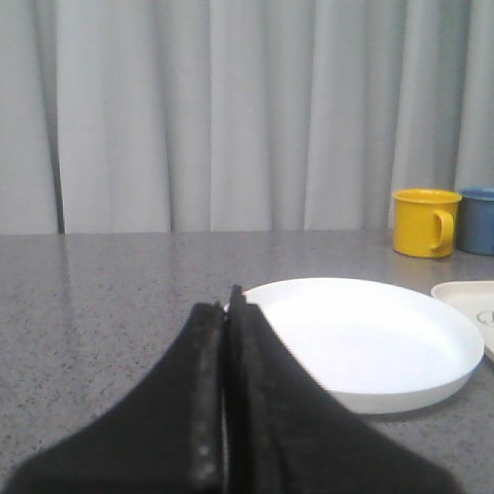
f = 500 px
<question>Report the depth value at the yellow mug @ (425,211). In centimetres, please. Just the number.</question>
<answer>57.0</answer>
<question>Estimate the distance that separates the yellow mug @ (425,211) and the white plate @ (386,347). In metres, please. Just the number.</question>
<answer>0.241</answer>
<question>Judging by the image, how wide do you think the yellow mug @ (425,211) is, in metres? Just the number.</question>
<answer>0.068</answer>
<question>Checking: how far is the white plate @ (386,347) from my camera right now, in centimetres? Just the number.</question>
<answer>38.0</answer>
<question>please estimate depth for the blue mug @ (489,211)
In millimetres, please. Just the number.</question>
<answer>576</answer>
